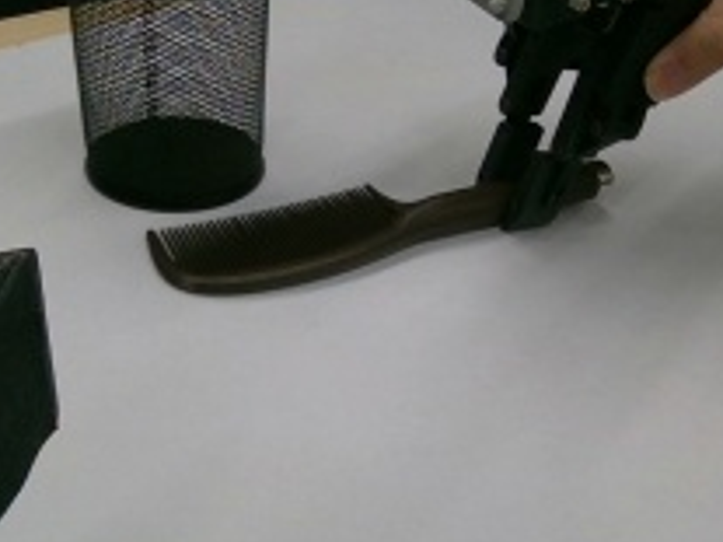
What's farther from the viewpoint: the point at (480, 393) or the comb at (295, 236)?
the comb at (295, 236)

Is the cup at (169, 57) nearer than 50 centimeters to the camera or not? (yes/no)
yes

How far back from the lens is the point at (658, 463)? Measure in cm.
around 24.7 centimeters

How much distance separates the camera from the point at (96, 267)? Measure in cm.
around 29.8 centimeters

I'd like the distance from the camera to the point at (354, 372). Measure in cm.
around 26.6 centimeters

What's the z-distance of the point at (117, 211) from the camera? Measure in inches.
around 13.0 inches

